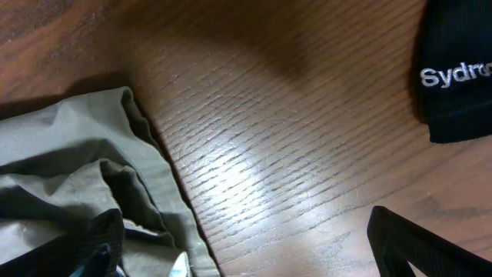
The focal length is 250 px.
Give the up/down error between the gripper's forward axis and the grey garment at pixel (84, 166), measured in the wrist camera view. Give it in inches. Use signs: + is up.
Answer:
+0.1
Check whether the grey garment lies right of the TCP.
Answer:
No.
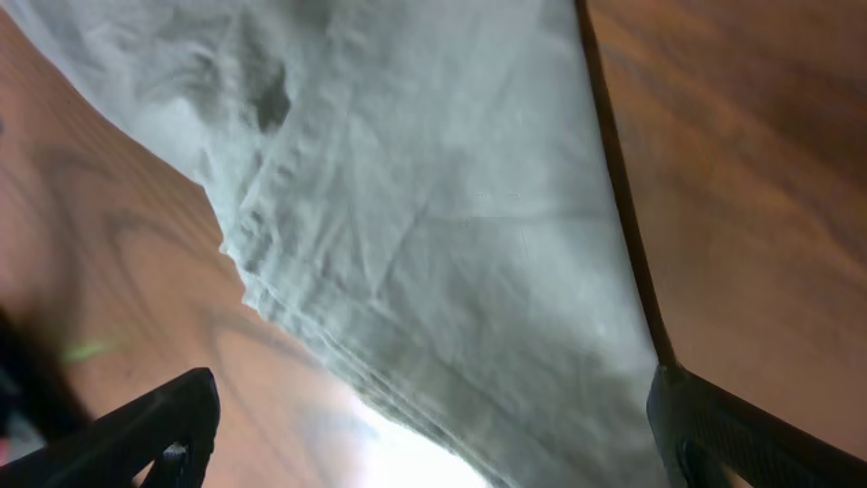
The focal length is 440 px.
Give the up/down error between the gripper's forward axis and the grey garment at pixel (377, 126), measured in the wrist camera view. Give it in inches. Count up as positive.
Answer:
+1.4
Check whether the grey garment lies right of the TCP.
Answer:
No.
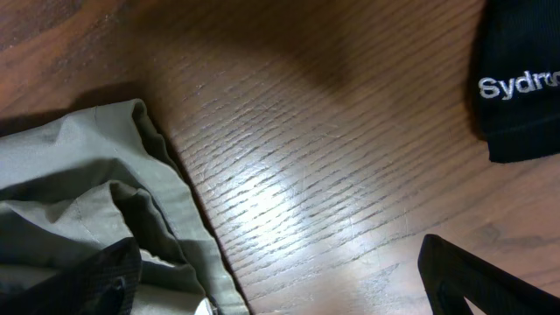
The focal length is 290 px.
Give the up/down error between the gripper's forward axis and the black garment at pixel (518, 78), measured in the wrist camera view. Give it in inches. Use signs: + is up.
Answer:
+2.0
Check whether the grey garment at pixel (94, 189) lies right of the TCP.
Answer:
No.
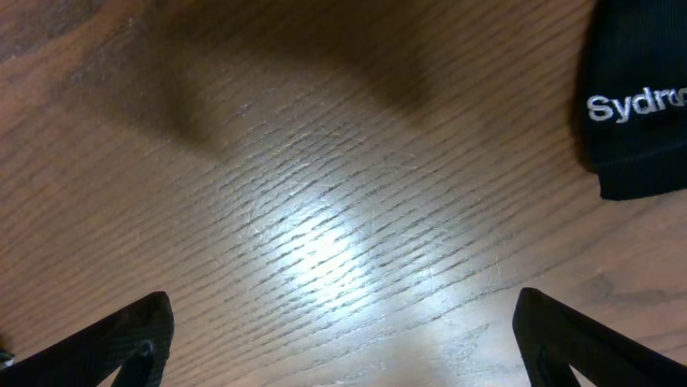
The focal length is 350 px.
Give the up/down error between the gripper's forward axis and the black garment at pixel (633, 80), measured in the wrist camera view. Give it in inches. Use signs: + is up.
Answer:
+2.2
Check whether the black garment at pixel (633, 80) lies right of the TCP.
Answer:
Yes.
